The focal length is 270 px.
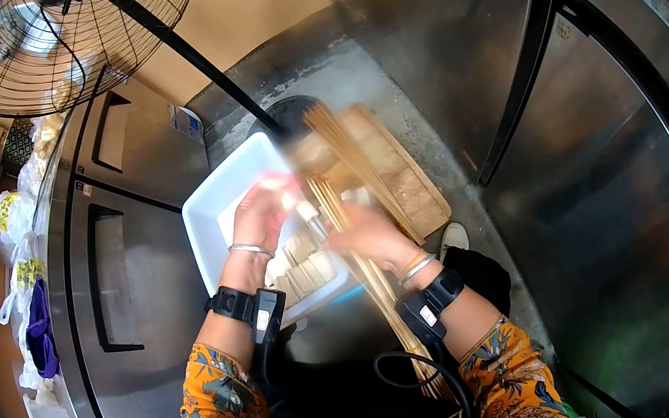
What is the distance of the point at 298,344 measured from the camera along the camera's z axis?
0.902 meters

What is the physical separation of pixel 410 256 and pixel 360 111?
39.4 centimetres

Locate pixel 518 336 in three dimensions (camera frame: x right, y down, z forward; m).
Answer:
(0.223, 0.150, 0.238)

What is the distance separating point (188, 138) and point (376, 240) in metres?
0.922

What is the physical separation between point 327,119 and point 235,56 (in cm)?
68.5

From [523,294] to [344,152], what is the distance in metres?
0.717

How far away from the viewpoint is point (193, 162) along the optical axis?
2.952 ft

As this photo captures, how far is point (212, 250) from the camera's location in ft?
1.654

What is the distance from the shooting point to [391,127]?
3.162ft

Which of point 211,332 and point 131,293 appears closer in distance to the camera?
point 211,332

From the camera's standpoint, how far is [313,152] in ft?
1.906

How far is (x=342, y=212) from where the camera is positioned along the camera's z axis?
371mm

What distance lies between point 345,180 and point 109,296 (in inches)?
21.76

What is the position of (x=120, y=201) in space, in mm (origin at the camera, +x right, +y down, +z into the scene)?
(-522, -29, 498)

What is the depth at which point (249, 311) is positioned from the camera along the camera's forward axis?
0.298 metres

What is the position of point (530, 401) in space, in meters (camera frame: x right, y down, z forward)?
(0.195, 0.184, 0.155)

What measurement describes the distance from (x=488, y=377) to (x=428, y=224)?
0.296 metres

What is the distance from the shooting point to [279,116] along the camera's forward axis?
1083 mm

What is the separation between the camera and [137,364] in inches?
15.18
